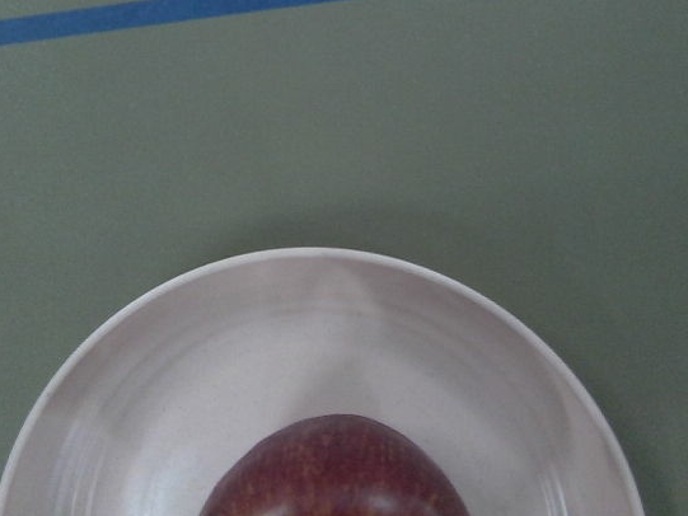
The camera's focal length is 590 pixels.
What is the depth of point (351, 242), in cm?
21.3
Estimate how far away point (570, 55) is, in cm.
21.2
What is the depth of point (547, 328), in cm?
20.6
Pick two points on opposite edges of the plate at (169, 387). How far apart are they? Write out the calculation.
Real size ≈ 16.9 cm
Edge pixels: (42, 393), (585, 393)
Apparent size = 585 − 42 = 543 px
